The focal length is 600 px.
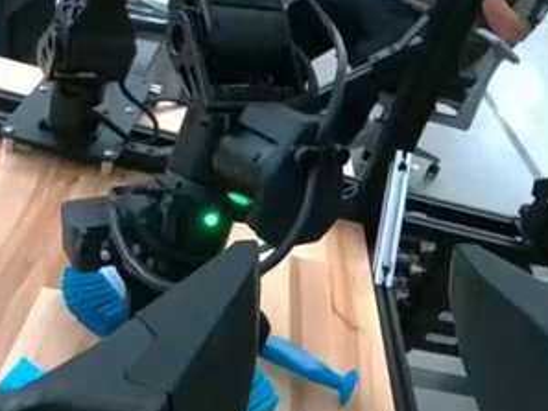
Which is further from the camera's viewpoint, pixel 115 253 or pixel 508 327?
pixel 115 253

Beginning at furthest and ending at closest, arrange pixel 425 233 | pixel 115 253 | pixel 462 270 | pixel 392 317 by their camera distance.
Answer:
pixel 425 233
pixel 392 317
pixel 115 253
pixel 462 270

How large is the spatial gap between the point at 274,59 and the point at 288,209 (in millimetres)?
104

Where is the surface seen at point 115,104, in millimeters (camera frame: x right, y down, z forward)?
(-192, -125, 737)

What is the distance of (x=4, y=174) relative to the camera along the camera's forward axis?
0.642 meters

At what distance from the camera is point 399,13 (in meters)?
2.268

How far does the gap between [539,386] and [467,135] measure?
3387mm

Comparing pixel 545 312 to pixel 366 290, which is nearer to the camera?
pixel 545 312

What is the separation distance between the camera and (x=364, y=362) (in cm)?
56.1

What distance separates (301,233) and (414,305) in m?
0.493

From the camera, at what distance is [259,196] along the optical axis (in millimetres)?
342

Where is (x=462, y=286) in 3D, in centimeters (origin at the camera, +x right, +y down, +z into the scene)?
(3.2, 1.4, 10.0)

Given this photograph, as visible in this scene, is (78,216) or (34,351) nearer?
(78,216)

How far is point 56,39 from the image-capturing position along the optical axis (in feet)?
2.028

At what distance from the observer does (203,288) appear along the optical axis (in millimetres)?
85

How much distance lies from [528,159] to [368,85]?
2898 mm

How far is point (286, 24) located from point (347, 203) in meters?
0.373

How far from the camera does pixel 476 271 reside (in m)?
0.092

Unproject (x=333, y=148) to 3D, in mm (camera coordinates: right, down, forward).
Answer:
(35, -34, 353)

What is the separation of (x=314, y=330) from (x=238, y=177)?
10.41 inches

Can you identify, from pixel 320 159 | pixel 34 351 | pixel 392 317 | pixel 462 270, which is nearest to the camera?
pixel 462 270

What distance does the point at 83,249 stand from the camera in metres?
0.382

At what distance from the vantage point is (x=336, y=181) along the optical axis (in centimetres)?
36.7
